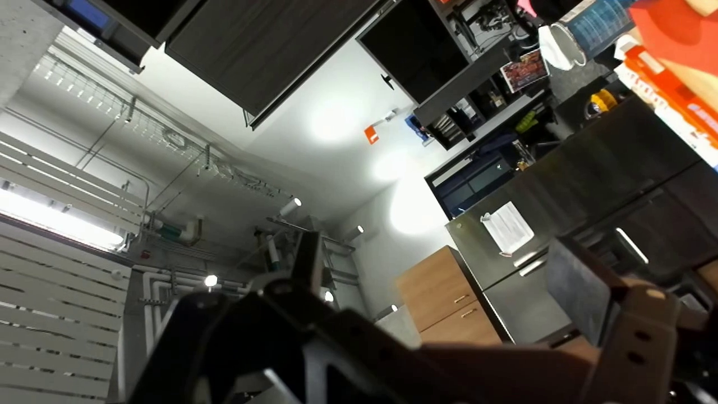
Compute the depth of the spot at pixel column 311, row 387 in camera coordinates. In meters, please. Return JSON.
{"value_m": 0.10}
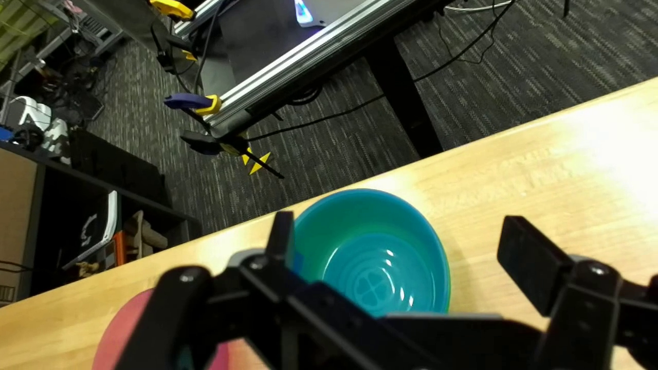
Compute the depth of the spot at pixel column 200, row 27 in camera coordinates. In meters, please. Return JSON.
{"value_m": 0.65}
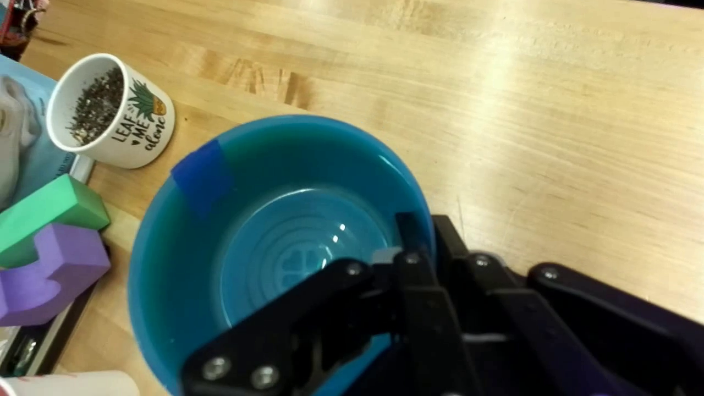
Compute the depth of the spot at pixel column 378, row 26 in camera coordinates. In meters, please. Return JSON.
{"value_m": 0.31}
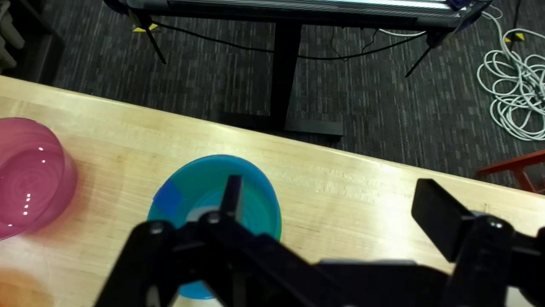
Compute the depth of the spot at pixel column 532, row 80 in camera coordinates. In meters, please. Return JSON.
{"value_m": 1.50}
